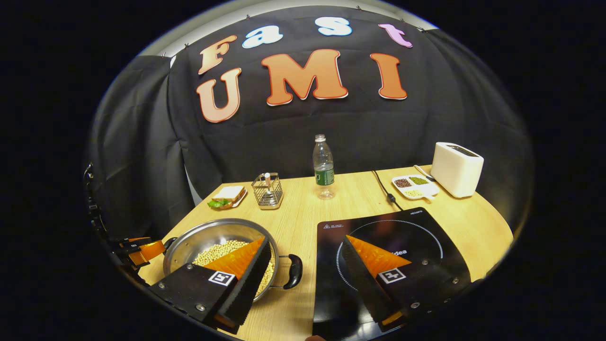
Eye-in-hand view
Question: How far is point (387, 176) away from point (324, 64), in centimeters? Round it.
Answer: Around 63cm.

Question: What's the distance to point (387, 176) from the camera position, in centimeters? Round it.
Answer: Around 57cm.

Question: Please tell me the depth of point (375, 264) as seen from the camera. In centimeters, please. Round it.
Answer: Around 9cm.

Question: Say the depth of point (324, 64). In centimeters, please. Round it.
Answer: Around 51cm.

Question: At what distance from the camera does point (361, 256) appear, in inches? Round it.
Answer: Around 4in.

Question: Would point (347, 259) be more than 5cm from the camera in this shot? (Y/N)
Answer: Y.

